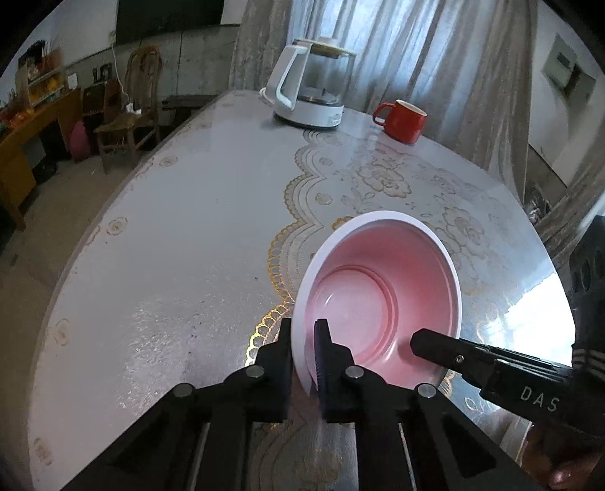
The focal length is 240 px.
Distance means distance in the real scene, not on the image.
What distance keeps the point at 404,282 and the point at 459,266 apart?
168mm

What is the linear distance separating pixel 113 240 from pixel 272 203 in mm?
172

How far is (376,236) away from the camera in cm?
13.3

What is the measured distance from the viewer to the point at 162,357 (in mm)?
130

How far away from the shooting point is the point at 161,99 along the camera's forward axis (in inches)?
54.68

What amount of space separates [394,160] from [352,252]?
328 mm

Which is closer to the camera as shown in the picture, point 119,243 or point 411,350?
point 411,350

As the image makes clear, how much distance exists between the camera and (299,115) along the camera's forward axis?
1.205 feet

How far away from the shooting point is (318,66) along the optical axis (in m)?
1.219

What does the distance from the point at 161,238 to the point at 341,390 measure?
19.8cm

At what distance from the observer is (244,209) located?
0.767 ft

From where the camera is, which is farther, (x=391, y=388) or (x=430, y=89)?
(x=430, y=89)

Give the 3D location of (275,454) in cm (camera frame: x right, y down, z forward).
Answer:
(-1.7, 13.2, 10.6)

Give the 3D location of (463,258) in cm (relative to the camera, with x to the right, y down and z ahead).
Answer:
(21.7, 1.4, 26.5)

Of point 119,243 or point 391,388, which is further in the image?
point 119,243

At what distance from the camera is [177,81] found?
133.3cm

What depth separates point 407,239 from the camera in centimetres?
13.3

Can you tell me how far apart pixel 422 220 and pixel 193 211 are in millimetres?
283

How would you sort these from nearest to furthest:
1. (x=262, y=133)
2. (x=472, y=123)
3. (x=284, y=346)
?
(x=284, y=346), (x=262, y=133), (x=472, y=123)

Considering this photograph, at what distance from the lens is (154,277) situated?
6.53 inches

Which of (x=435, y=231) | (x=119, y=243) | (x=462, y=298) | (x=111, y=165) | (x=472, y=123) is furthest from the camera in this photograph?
(x=111, y=165)

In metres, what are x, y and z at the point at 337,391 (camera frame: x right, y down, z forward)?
(0.012, 0.048, 0.066)

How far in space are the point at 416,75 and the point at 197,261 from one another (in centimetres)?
173.3
